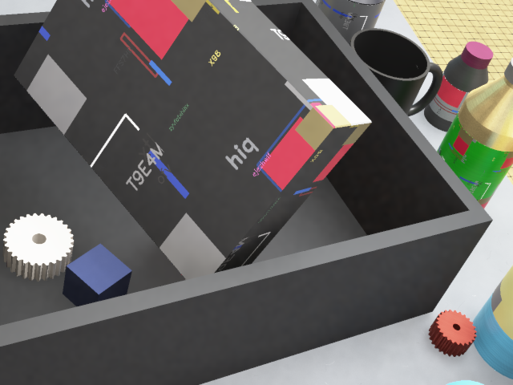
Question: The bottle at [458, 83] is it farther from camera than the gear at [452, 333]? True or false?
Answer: True.

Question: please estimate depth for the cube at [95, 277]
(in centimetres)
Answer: 62.2 cm.

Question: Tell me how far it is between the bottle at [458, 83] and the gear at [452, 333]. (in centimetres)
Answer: 29.5 cm.

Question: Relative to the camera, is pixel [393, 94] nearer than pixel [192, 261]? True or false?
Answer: False.

